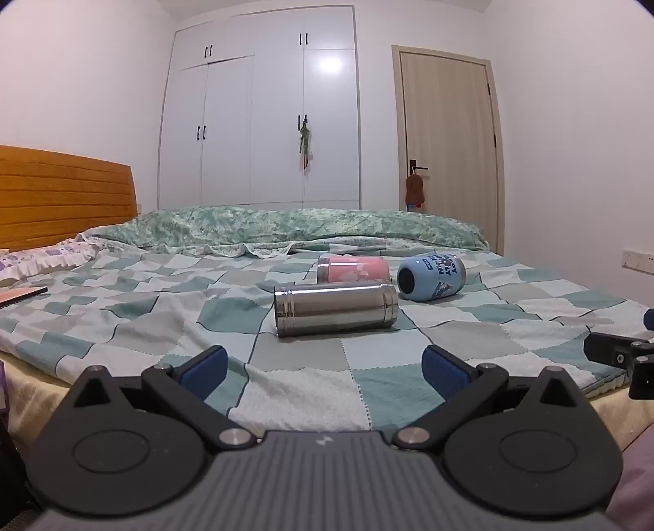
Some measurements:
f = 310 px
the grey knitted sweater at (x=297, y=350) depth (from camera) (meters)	Can't see any grey knitted sweater.
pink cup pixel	(x=354, y=269)
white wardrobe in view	Yes.
